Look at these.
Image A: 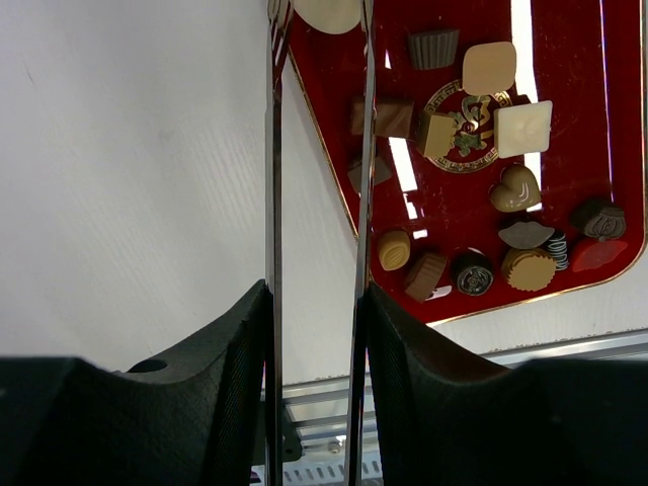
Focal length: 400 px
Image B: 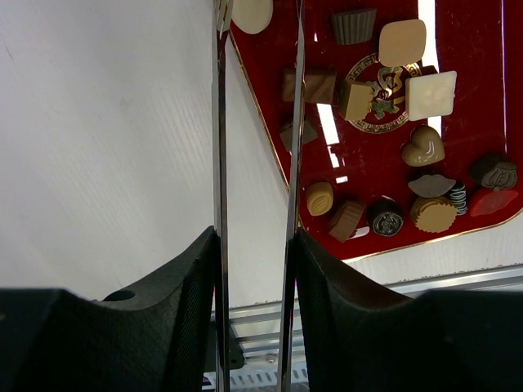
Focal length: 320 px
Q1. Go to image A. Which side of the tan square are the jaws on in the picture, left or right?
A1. left

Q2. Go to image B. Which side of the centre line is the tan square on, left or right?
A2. right

